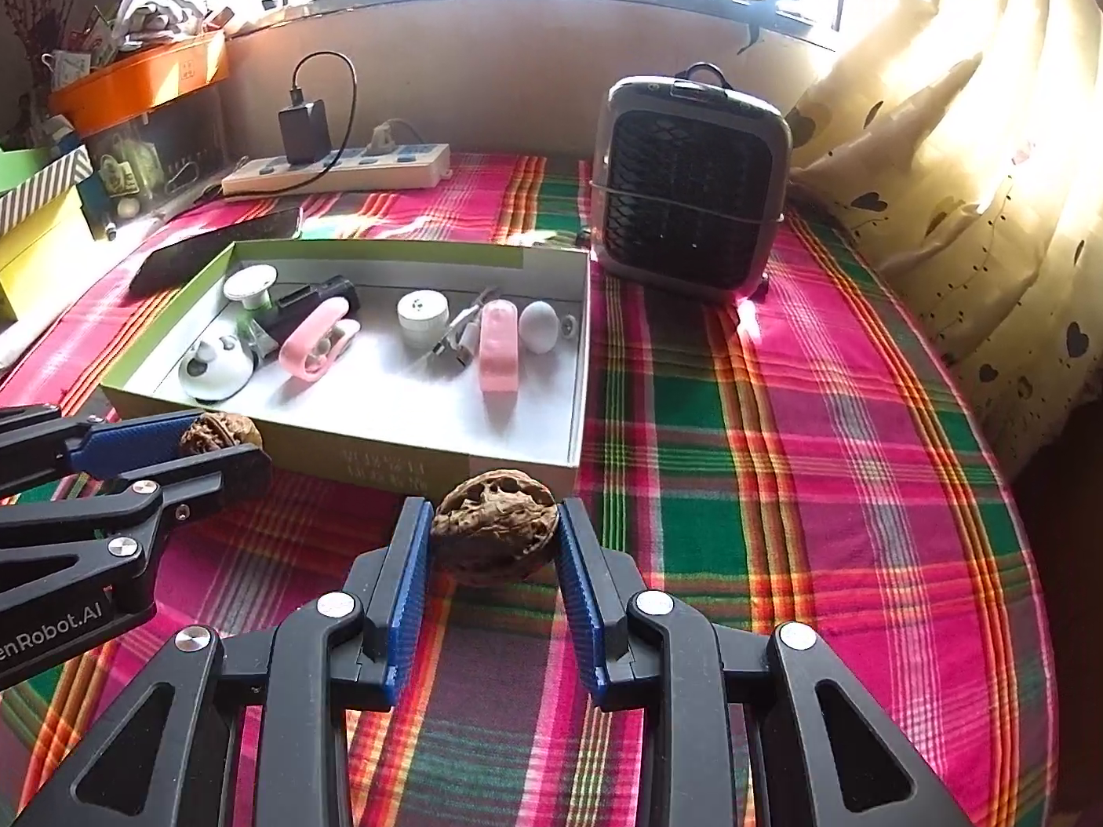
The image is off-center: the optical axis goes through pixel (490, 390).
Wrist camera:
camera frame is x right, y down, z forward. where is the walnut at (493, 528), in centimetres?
(0.1, 3.0, 10.4)

